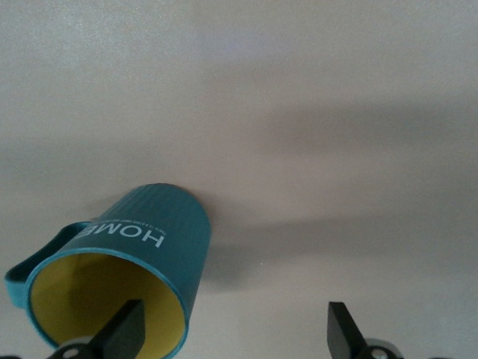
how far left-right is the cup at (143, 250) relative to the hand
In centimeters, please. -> 4.8 to the left
